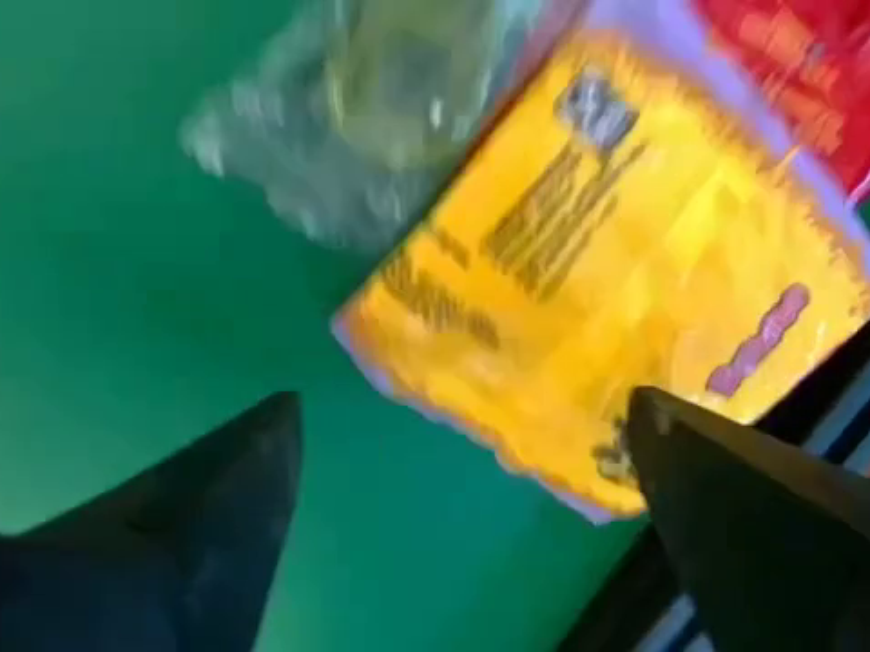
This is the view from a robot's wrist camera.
[request] Could you check if the yellow packet at (x=608, y=288) is to the left or right of the red packet at (x=843, y=73) in this image?
A: left
B: right
[reply] A: left
[request] Does the yellow packet at (x=608, y=288) need to move down or up in the image so that it reaches the red packet at (x=843, y=73)?
A: down
B: up
[reply] B: up
